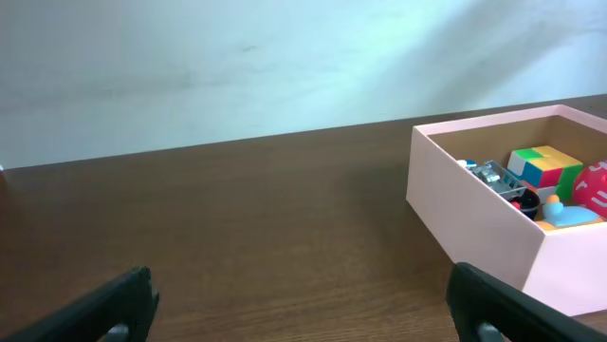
What's the straight-line gap from fingertip to the multicoloured cube at (542, 166) in inches? Answer: 14.8 inches
